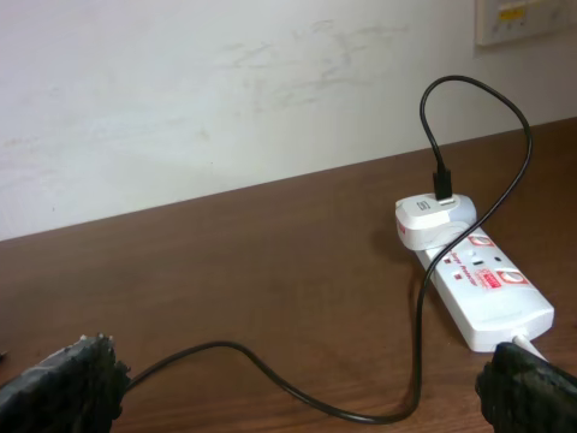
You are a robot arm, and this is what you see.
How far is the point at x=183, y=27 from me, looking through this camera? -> 20.4 inches
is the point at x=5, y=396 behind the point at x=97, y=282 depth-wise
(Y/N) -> N
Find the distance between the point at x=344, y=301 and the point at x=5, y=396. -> 12.3 inches
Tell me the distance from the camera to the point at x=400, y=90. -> 22.5 inches
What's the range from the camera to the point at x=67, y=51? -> 20.6 inches
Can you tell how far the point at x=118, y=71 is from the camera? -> 21.2 inches
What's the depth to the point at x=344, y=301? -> 14.1 inches
